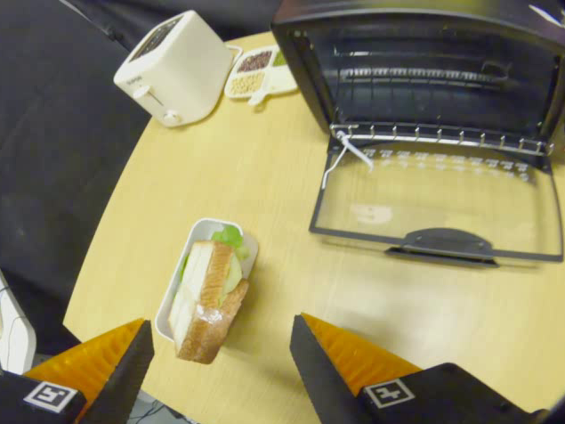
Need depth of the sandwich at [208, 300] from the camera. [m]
Approximately 0.194 m.
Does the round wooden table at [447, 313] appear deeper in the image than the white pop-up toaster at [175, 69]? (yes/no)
No
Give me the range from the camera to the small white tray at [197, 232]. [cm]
The small white tray at [197, 232] sits about 30.8 cm away.
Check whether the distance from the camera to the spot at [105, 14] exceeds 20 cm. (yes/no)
Yes
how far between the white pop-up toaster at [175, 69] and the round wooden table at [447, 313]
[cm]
About 47.1 cm.
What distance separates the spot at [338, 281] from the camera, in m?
Depth: 0.277 m.
